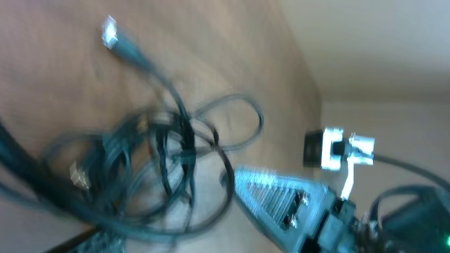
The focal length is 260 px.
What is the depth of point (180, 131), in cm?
27.2
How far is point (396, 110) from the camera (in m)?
0.94
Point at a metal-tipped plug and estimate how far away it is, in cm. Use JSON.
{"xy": [117, 42], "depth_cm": 21.1}
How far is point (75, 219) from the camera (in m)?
0.19
